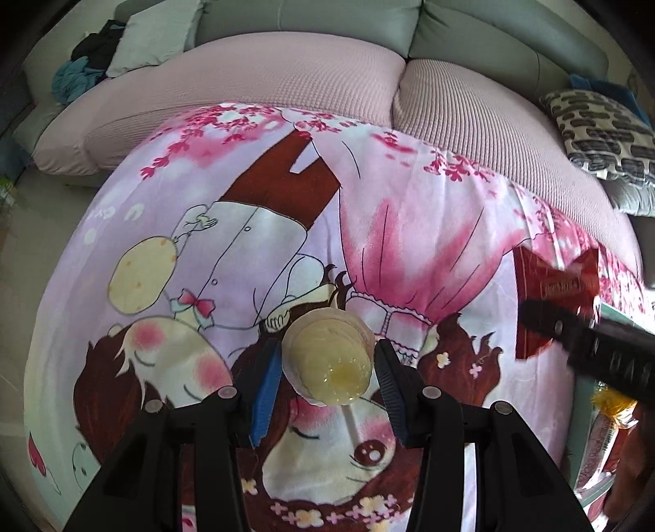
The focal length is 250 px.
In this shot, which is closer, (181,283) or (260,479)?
(260,479)

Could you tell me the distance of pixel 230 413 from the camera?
0.068 m

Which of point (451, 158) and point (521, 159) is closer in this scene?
point (451, 158)

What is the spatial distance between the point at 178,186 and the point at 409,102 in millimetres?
373

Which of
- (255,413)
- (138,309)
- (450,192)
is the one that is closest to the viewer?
(255,413)

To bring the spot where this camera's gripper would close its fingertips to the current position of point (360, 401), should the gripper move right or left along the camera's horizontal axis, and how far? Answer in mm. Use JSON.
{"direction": "right", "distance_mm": 21}

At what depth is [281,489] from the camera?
4.50 inches

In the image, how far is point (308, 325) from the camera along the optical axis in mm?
116

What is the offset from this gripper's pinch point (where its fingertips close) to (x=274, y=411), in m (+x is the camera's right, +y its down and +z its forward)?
(-0.031, 0.044, 0.006)

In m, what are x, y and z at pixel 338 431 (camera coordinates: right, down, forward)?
(0.007, 0.091, 0.132)

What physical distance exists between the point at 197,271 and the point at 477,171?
0.977ft

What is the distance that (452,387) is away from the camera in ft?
0.470

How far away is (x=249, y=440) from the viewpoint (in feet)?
0.210

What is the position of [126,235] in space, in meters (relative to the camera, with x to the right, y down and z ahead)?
(-0.171, -0.040, 0.162)

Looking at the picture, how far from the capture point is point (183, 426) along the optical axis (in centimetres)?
6.2

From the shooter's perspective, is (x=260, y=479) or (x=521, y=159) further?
(x=521, y=159)

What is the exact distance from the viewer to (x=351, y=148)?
218 millimetres

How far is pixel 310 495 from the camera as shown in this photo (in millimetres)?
114

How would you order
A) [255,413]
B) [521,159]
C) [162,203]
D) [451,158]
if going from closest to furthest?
1. [255,413]
2. [162,203]
3. [451,158]
4. [521,159]

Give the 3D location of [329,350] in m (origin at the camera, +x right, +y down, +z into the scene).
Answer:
(0.001, 0.029, 0.106)

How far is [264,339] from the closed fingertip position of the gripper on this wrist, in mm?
43

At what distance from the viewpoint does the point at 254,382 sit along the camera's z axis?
85mm

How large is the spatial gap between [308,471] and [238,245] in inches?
6.08

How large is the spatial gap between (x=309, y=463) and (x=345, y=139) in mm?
275

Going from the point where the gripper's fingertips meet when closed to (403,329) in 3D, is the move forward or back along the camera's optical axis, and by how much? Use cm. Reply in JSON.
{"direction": "forward", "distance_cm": 2.7}

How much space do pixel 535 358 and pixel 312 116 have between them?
332 mm

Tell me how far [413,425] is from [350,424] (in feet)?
0.265
